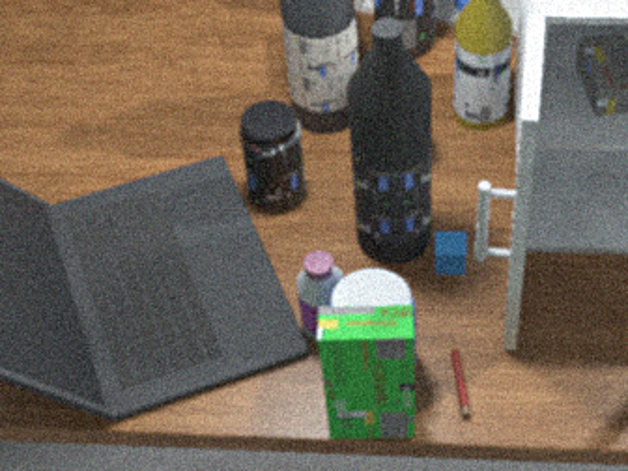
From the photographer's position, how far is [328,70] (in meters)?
1.458

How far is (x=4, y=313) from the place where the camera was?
4.053 ft

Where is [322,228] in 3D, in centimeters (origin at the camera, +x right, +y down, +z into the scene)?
(1.0, -0.8, 143.5)

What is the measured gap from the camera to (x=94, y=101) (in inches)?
63.25

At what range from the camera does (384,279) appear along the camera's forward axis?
1236 mm

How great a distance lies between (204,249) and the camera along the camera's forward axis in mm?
1411

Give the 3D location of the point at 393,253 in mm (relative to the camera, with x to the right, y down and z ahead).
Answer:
(91, 20, 1376)

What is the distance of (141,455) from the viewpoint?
7.449 ft

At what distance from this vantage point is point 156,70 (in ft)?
5.380

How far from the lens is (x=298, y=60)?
1458 millimetres

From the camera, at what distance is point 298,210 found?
1457 mm
